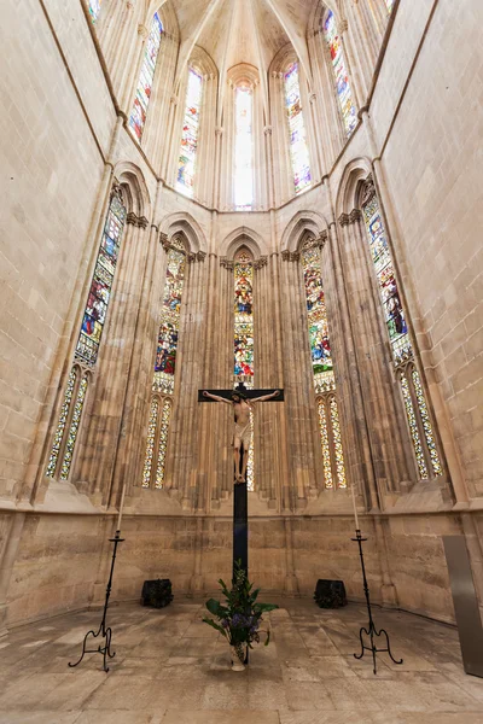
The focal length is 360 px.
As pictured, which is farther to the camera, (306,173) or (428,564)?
(306,173)

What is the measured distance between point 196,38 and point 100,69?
27.2 feet

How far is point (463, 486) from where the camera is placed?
5.77m

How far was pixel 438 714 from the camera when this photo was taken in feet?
10.2

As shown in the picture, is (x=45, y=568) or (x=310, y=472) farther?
(x=310, y=472)

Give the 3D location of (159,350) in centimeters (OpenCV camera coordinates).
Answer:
(-249, -35, 1098)

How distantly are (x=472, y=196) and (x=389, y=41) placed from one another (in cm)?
580

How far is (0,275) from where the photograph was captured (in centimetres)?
571

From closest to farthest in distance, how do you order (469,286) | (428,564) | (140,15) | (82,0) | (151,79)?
(469,286), (428,564), (82,0), (140,15), (151,79)

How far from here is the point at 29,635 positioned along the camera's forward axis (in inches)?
212

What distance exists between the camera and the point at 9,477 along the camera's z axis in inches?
233

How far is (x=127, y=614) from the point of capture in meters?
6.68

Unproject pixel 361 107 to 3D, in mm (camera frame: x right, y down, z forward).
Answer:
(3373, -7136, 10086)

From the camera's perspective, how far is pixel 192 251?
1280 cm

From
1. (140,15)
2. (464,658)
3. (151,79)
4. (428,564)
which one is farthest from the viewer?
(151,79)

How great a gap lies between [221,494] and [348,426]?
3826 mm

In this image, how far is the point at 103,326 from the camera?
948cm

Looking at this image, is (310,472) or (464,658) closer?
(464,658)

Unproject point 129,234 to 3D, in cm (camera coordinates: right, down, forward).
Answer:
(-342, -390, 1101)

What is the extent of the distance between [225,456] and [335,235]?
745 cm

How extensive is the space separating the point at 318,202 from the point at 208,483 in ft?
32.0

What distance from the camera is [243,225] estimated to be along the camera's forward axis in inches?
524

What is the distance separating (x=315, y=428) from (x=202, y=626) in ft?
18.3
